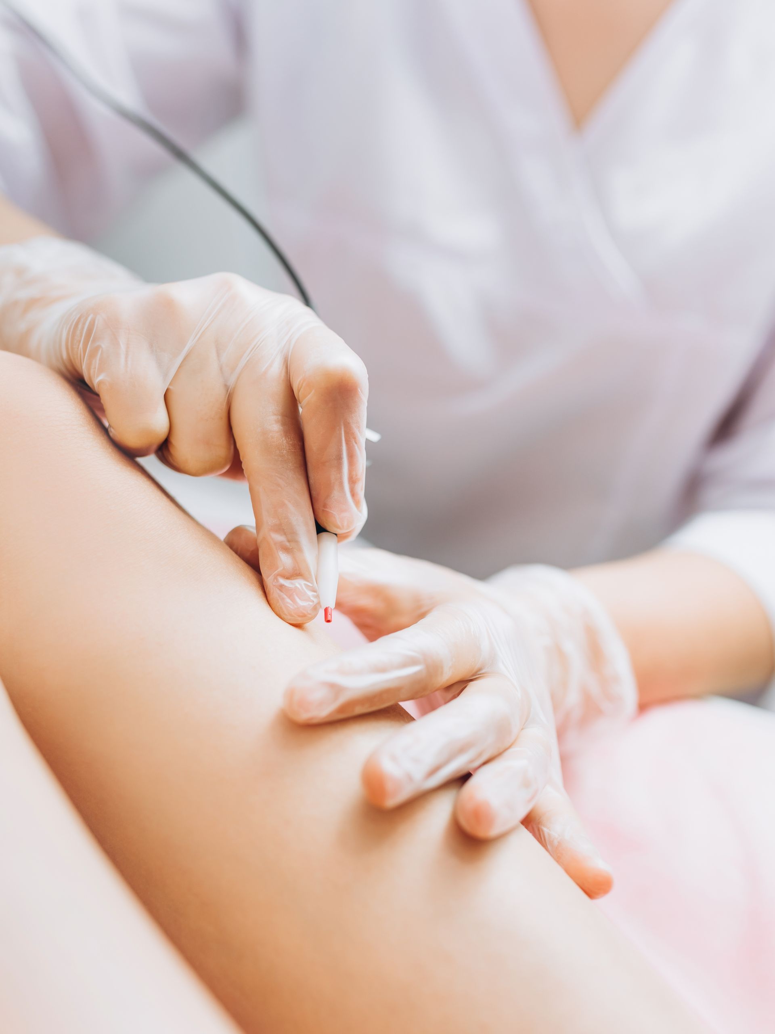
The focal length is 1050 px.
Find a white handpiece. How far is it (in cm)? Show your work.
Pixel: (327, 571)
Endpoints: (323, 528), (329, 621)
Apparent span = sqrt((329 - 323)^2 + (621 - 528)^2) = 93 px
True span ≈ 2.7 cm
Depth = focal length * true span / apparent span = 1050 * 2.7 / 93 = 30.5 cm
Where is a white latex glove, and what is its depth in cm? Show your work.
Pixel: (474, 690)
Endpoints: (235, 528), (611, 879)
Apparent span = sqrt((611 - 235)^2 + (879 - 528)^2) = 514 px
True span ≈ 15.2 cm
Depth = focal length * true span / apparent span = 1050 * 15.2 / 514 = 31.1 cm
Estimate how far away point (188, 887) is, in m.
0.267
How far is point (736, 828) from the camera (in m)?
0.356
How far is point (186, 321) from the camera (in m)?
0.333
